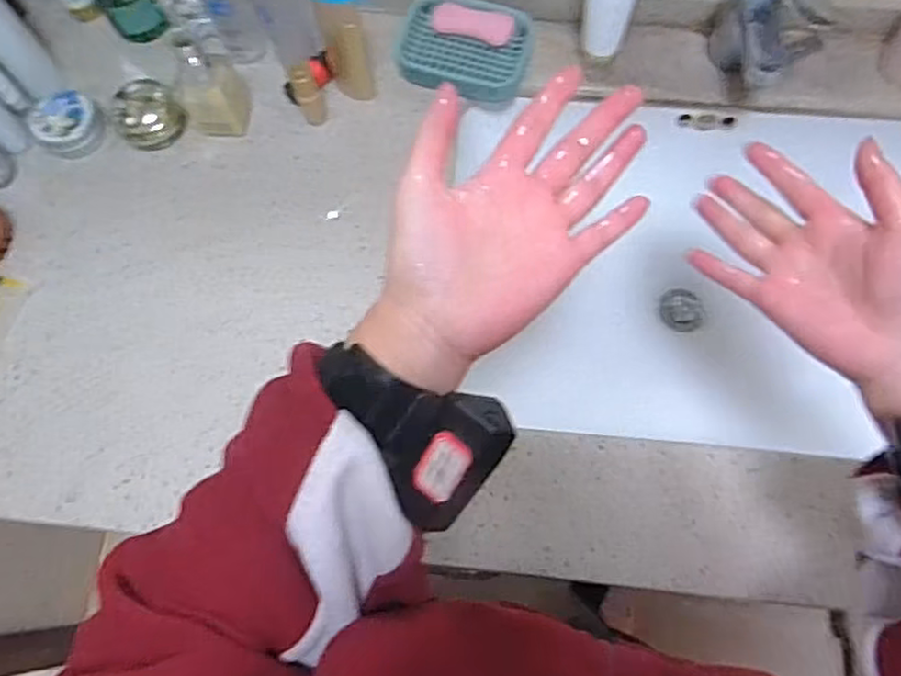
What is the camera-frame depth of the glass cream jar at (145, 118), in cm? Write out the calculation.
Edges: (145, 76), (145, 151)
True span across the view ≈ 7.9 cm
Apparent span = 151 - 76 = 75 px
Focal length ≈ 670 px
Depth = focal length × true span / apparent span = 670 × 7.9 / 75 = 70.6 cm
